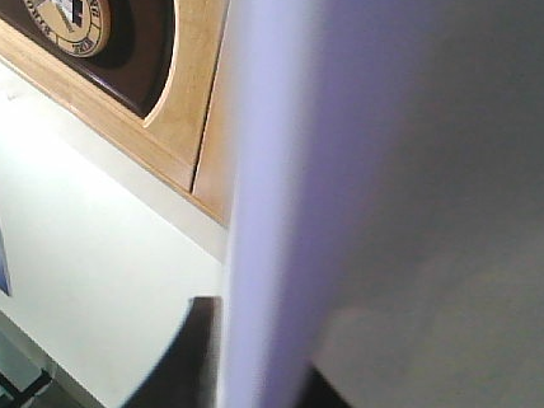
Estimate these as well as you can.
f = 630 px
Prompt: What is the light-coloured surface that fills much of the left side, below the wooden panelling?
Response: It looks like a plain white wall.

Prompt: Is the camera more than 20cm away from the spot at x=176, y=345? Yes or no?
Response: no

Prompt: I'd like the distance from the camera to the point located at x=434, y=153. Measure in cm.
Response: approx. 33.9cm

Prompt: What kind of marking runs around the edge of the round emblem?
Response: Dark lettering runs around the edge of the round emblem.

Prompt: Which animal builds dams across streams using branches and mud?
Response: The beaver builds dams across streams using branches and mud.

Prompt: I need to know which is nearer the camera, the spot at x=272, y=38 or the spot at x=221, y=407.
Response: the spot at x=221, y=407

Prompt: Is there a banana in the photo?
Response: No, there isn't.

